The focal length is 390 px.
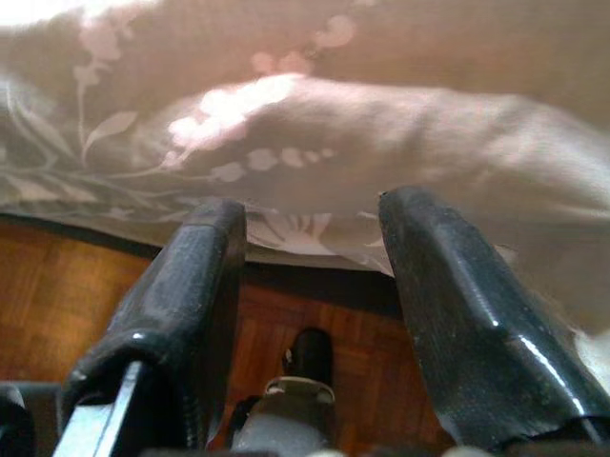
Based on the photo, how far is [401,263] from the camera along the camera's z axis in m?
0.089

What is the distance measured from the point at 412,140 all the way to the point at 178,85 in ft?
0.310

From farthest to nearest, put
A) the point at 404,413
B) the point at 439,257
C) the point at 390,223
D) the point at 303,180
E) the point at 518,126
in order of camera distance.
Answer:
the point at 404,413 > the point at 303,180 > the point at 518,126 > the point at 390,223 > the point at 439,257

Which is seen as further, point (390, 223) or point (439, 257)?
point (390, 223)

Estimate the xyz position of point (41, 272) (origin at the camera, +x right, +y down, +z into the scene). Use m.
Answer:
(-0.495, 0.094, 0.719)

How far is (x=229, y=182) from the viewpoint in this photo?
17.3cm

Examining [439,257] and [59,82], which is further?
[59,82]

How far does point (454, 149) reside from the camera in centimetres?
13.4

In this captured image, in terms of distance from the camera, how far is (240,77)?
146 mm

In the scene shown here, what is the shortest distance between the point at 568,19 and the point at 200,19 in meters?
0.122

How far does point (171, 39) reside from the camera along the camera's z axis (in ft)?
0.483

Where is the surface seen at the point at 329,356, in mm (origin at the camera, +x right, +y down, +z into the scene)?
(45, 229, 651)

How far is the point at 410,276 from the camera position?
8.2 centimetres

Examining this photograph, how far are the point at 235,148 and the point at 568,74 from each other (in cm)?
11.9

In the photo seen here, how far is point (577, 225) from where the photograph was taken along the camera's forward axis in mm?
132

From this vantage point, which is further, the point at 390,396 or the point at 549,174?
the point at 390,396

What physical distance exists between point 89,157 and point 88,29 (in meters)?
0.058

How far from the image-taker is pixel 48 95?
16.9 centimetres

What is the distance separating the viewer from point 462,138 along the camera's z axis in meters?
0.132

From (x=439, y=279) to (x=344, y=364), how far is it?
66.4 cm

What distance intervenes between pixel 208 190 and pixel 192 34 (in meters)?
0.067

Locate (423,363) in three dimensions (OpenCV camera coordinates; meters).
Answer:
(0.024, 0.028, 0.077)

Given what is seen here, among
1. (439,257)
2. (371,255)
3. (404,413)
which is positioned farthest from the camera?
(404,413)
